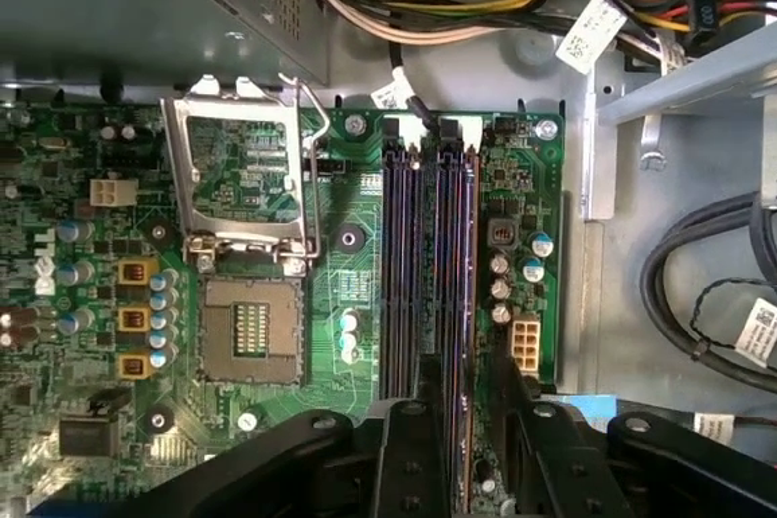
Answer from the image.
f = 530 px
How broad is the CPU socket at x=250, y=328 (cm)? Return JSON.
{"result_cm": 3.9}

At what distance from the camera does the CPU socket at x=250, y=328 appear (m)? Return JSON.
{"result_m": 0.207}

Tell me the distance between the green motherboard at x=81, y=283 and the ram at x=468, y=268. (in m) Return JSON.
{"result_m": 0.154}

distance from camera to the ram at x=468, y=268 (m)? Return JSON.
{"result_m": 0.190}

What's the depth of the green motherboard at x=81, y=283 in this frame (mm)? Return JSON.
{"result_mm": 209}

